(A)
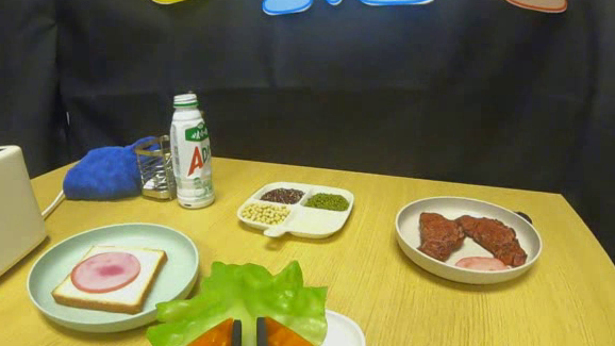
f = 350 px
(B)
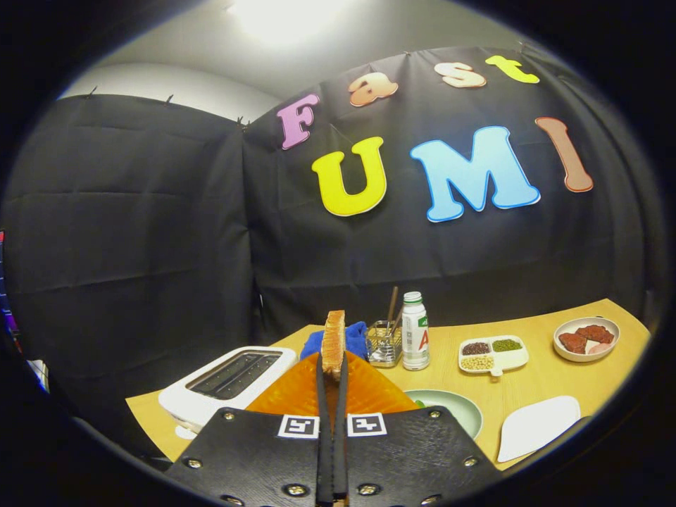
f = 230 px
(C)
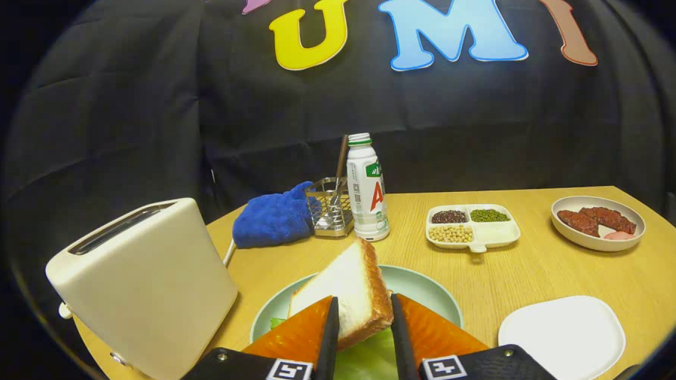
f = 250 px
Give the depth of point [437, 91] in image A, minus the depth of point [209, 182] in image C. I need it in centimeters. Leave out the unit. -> -42.3
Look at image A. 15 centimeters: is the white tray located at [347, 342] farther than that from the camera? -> yes
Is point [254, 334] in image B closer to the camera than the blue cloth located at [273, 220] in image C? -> no
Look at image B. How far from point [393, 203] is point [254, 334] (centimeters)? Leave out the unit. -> 96.3
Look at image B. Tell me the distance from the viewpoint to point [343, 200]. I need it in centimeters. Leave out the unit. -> 81.3
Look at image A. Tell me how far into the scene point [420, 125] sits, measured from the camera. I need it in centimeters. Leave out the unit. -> 63.8
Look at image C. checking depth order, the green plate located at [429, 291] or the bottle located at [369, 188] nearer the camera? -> green plate
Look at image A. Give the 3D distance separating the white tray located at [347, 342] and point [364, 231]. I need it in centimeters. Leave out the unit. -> 23.4
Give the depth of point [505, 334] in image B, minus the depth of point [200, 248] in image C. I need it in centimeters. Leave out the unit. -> 22.0
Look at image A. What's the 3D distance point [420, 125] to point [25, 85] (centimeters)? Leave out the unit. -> 118.3
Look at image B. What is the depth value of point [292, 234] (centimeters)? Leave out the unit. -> 94.7
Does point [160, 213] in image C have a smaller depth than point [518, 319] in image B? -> yes
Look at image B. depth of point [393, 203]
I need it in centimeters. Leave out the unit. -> 71.1
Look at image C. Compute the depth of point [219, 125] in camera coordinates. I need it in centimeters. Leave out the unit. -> 89.4
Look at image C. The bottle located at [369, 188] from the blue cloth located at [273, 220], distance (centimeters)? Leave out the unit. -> 21.3
